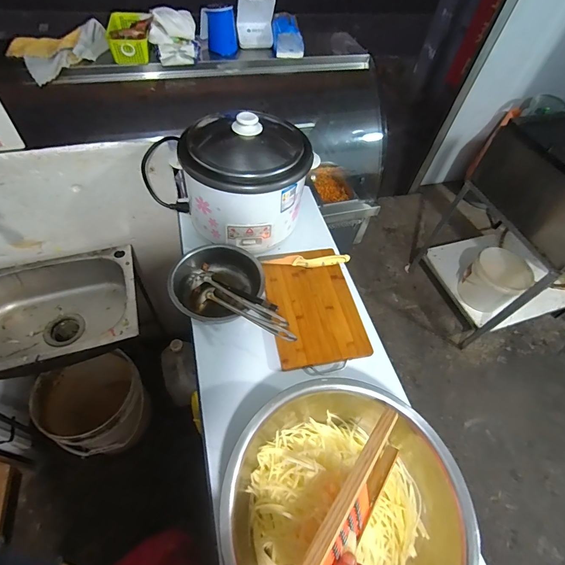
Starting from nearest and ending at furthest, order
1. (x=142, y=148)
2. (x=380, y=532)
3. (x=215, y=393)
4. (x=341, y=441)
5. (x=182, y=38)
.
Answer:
(x=380, y=532) < (x=341, y=441) < (x=215, y=393) < (x=142, y=148) < (x=182, y=38)

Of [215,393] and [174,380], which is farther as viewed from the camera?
[174,380]

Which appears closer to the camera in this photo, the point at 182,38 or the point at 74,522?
the point at 182,38

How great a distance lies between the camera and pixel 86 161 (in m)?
0.80

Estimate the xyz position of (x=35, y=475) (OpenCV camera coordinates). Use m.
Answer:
(-0.842, 0.658, 1.163)

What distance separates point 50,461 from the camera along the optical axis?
46.56 inches

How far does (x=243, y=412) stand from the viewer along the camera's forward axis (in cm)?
65.0

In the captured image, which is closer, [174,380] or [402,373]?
[174,380]

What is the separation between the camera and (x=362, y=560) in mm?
477

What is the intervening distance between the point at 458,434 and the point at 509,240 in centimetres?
113.5

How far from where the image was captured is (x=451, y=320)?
179.7cm

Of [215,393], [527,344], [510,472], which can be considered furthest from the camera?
[527,344]

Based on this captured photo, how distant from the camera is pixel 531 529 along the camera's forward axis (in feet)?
4.24

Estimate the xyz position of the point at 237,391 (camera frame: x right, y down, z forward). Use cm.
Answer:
(-8.9, 21.5, 67.2)

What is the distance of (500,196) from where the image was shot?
162.5cm

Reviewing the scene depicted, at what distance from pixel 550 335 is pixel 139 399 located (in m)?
2.00

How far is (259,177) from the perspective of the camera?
0.70 m

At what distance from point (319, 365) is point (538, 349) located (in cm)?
162.3

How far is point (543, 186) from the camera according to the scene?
150.5 cm

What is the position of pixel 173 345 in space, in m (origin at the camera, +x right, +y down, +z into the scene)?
(-0.406, 0.232, 1.258)

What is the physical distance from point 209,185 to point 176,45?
0.56 m

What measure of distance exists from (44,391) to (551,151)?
5.878 ft

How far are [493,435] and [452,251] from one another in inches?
34.82
